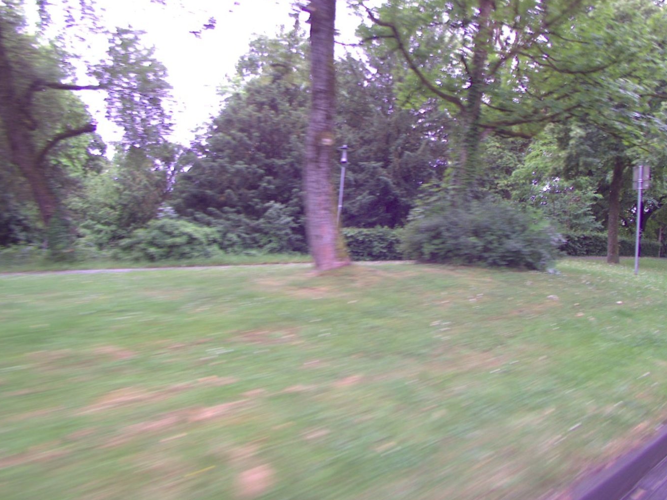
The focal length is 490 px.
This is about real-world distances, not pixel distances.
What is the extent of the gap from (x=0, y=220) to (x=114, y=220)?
8.86 meters

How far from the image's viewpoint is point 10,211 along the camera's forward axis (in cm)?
2187

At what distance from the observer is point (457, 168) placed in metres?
10.9

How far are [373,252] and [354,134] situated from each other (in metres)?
5.33

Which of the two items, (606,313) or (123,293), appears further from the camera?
(606,313)

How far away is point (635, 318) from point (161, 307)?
21.0 ft

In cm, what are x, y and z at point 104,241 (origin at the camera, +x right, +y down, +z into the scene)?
(-1305, -51, 2837)

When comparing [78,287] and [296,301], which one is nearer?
[296,301]

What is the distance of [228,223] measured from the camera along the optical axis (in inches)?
735

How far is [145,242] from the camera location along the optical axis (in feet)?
54.5

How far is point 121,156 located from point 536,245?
15076 millimetres

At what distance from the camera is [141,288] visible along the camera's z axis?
7.00m

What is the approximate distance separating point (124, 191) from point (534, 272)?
77.7 ft

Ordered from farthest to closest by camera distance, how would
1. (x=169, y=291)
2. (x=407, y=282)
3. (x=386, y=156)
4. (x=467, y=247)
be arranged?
(x=386, y=156) → (x=467, y=247) → (x=407, y=282) → (x=169, y=291)

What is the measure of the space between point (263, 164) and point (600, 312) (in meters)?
17.8

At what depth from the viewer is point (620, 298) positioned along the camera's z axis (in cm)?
813

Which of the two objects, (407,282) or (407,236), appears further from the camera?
(407,236)

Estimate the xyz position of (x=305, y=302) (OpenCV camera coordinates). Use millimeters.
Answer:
(-351, 638, 6286)

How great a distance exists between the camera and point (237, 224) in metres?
18.6

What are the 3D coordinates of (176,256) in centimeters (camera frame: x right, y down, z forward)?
(-540, 23, 1704)

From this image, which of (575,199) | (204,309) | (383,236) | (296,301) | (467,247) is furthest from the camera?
(575,199)

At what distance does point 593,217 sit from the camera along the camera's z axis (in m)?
26.8

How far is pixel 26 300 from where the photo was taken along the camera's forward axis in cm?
565
